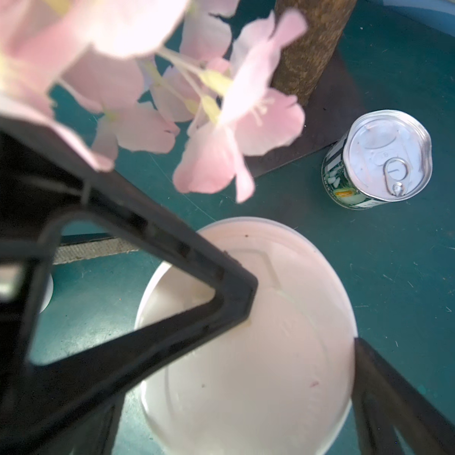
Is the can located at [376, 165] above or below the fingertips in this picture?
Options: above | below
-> above
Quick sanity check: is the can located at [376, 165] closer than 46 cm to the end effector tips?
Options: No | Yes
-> Yes
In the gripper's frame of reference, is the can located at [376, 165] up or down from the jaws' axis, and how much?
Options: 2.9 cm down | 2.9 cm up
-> 2.9 cm up
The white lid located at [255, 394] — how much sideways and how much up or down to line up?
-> 0.9 cm to the right; 0.7 cm down
